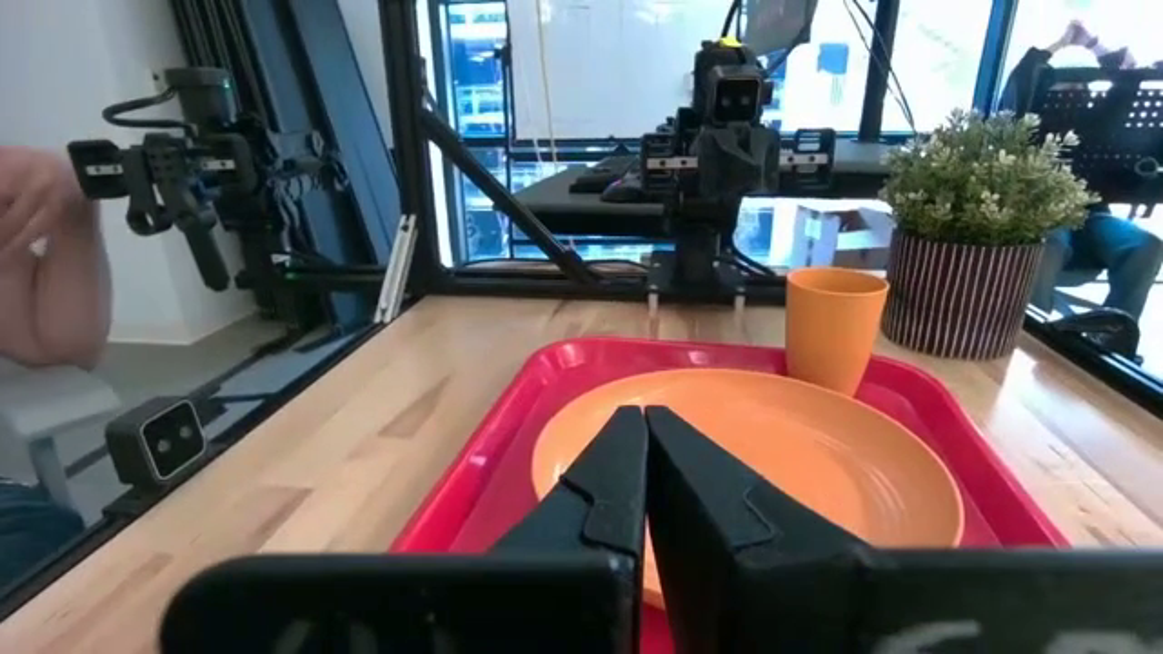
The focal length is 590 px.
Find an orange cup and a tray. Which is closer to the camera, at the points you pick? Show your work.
Orange cup: at (838, 297), depth ≈ 45.5 cm
Tray: at (482, 498), depth ≈ 38.2 cm
Comparison: 38.2 < 45.5
Closer: tray
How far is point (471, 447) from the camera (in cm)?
40.2
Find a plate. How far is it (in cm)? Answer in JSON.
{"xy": [842, 456], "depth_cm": 40.3}
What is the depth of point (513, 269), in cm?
81.4
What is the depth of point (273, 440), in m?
0.45
